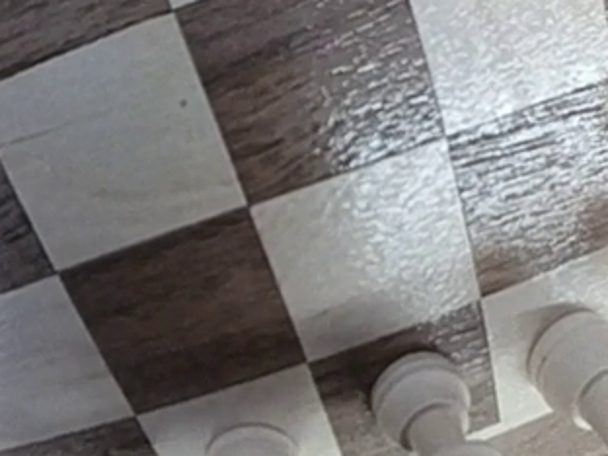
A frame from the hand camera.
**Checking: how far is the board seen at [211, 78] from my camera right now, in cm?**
8.7

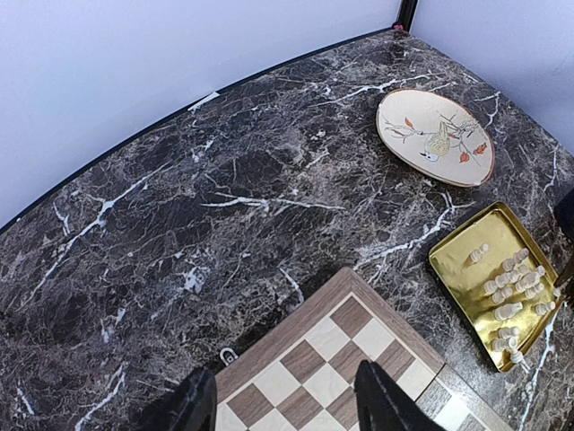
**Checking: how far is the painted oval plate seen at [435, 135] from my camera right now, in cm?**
41.7

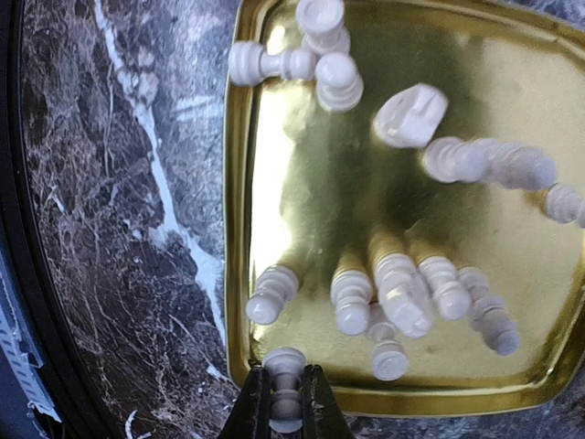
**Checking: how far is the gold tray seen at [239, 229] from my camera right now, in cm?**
12.0

